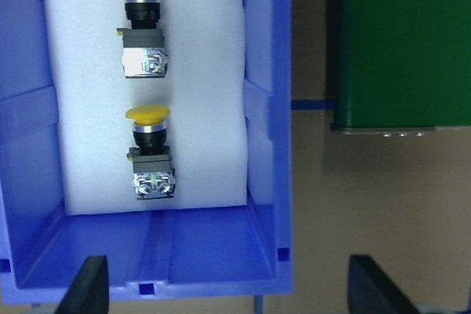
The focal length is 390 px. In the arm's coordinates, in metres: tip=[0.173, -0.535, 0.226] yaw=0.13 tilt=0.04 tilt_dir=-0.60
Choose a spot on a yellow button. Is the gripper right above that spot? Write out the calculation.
Yellow button: pixel (150, 115)
Going straight down, the gripper lands at: (209, 151)
Offset right in the image ~ -0.050 m
Offset up in the image ~ 0.040 m
Image right, in the arm's axes = (cos(yaw), sin(yaw)) = (cos(0.13), sin(0.13)) = (0.992, 0.130)
Image up, in the arm's axes = (-sin(yaw), cos(yaw)) = (-0.130, 0.992)
Move = offset right * image right + offset up * image up = -0.050 * (0.992, 0.130) + 0.040 * (-0.130, 0.992) = (-0.055, 0.033) m
Target = tip + move = (0.173, -0.535) + (-0.055, 0.033) = (0.118, -0.502) m
Distance to move = sqrt((-0.055)**2 + 0.033**2) = 0.064 m
Lined up (within 0.02 m)? 0.064 >= 0.02, so no
